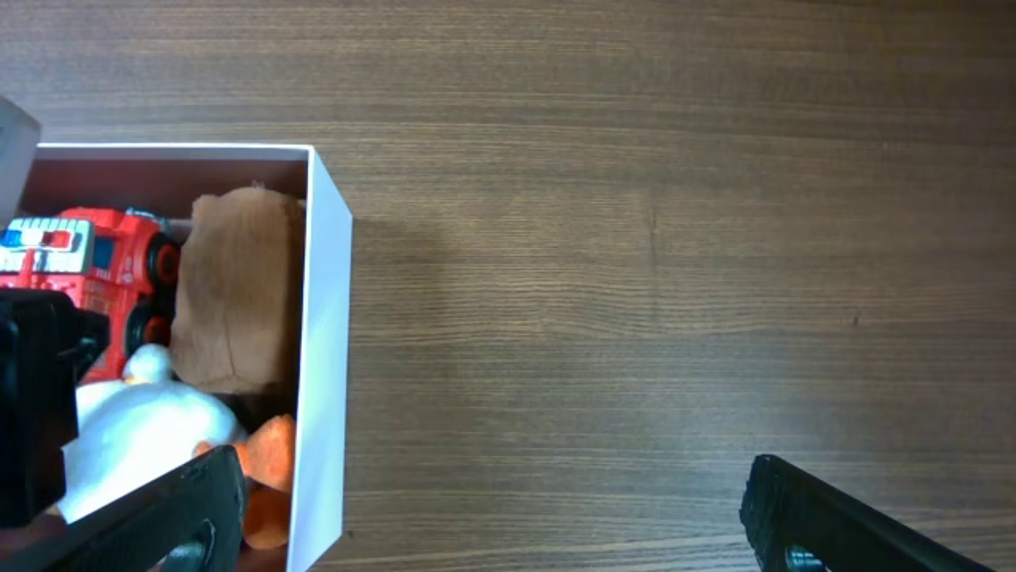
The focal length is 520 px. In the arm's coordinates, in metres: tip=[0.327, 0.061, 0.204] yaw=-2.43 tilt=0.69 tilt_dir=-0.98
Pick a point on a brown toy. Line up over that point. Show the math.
Brown toy: pixel (265, 453)
Spot straight below the gripper: (469, 437)
Error right in the image ≈ -0.088 m
Error up in the image ≈ -0.004 m
Image right, in the arm's axes = (cos(yaw), sin(yaw)) = (cos(-2.43), sin(-2.43)) = (-0.757, -0.653)
Image up, in the arm's axes = (-sin(yaw), cos(yaw)) = (0.653, -0.757)
Move = error right * image right + error up * image up = -0.088 * (-0.757, -0.653) + (-0.004) * (0.653, -0.757) = (0.064, 0.060) m
Goal = tip + move = (0.327, 0.061) + (0.064, 0.060) = (0.391, 0.121) m
Length of the move = sqrt(0.064^2 + 0.060^2) = 0.088 m
Lined up before the move (within 0.02 m)? 0.088 >= 0.02, so no
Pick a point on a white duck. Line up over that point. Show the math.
White duck: pixel (146, 415)
Spot straight below the gripper: (469, 437)
Error right in the image ≈ -0.150 m
Error up in the image ≈ 0.010 m
Image right, in the arm's axes = (cos(yaw), sin(yaw)) = (cos(-2.43), sin(-2.43)) = (-0.757, -0.653)
Image up, in the arm's axes = (-sin(yaw), cos(yaw)) = (0.653, -0.757)
Move = error right * image right + error up * image up = -0.150 * (-0.757, -0.653) + 0.010 * (0.653, -0.757) = (0.120, 0.090) m
Goal = tip + move = (0.327, 0.061) + (0.120, 0.090) = (0.447, 0.151) m
Length of the move = sqrt(0.120^2 + 0.090^2) = 0.150 m
Lined up before the move (within 0.02 m)? 0.150 >= 0.02, so no
